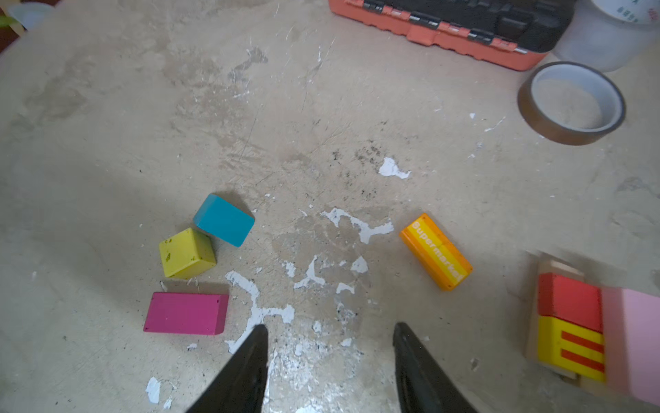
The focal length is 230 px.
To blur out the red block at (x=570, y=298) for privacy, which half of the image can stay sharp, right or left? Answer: left
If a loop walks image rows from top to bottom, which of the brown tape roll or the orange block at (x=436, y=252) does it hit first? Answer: the brown tape roll
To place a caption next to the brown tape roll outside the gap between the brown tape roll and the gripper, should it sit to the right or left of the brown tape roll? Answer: right
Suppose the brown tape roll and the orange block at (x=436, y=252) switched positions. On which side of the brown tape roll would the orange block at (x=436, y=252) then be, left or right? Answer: right
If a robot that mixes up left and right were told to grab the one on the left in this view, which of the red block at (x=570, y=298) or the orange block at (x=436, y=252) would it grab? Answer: the red block
